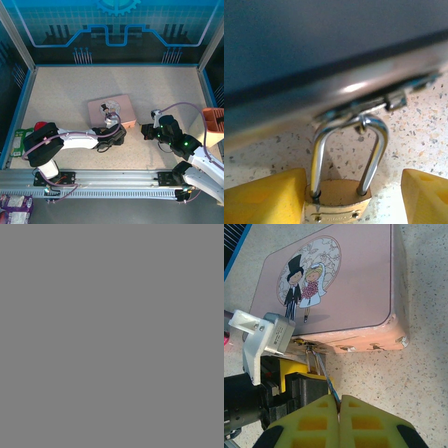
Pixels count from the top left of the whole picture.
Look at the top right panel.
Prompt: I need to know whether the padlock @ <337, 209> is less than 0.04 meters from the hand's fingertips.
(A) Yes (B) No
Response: (A) Yes

